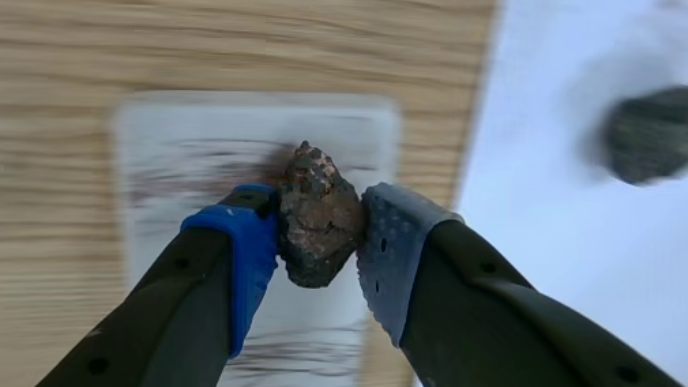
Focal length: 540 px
How wide is the rough brown mineral at (316,215) where the fingers would close on it? [centimetres]
Somewhere near 2.3 cm.
Okay, the white streak plate at (187,150) versus the rough brown mineral at (316,215): which one's closer to the camera?
Going with the white streak plate.
